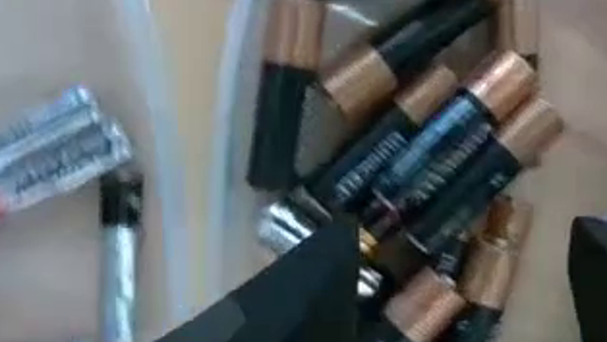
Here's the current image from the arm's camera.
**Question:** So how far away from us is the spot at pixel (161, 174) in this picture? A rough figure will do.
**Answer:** 171 mm.

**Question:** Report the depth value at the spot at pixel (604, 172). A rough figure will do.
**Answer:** 189 mm.

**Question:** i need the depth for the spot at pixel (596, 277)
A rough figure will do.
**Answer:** 89 mm.

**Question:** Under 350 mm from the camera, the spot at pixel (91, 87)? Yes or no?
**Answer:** Yes.

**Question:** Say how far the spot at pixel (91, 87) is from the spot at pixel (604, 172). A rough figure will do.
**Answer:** 150 mm.

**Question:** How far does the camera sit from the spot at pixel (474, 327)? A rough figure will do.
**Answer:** 162 mm.

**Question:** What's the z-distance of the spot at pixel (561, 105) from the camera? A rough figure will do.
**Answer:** 181 mm.

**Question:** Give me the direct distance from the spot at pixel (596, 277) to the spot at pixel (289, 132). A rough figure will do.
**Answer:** 88 mm.

